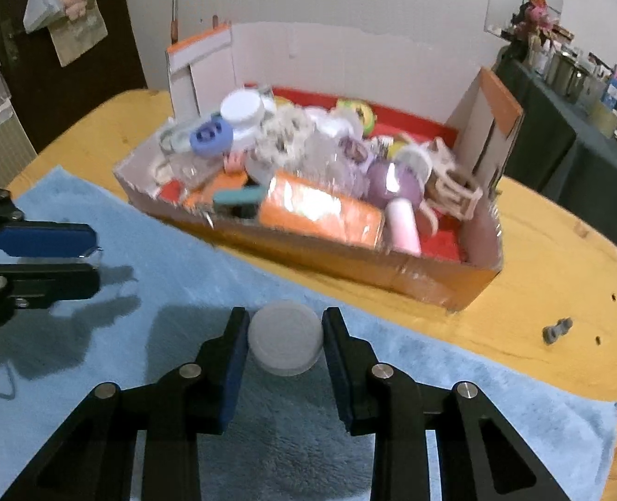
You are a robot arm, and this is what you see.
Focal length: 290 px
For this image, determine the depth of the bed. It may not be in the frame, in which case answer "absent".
absent
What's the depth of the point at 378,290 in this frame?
From the viewpoint of this photo, the point at 378,290 is 187 mm away.
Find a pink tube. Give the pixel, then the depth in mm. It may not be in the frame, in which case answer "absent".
403,225, 158 mm
